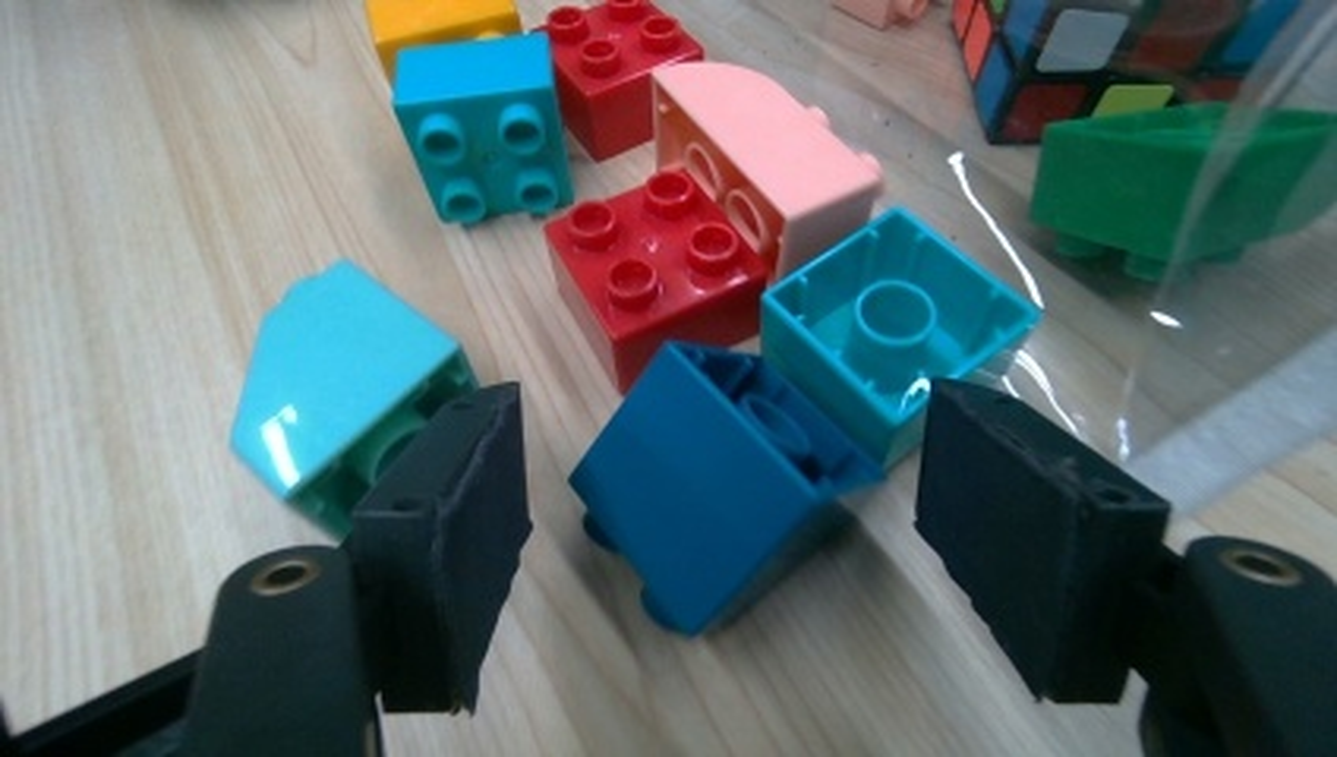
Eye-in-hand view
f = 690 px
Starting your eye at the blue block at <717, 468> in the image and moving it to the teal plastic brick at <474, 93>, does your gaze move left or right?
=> Left.
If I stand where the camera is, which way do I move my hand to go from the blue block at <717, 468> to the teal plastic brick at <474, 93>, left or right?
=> Left.
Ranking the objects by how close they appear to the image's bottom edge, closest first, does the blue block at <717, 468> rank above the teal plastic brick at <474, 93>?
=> Yes.
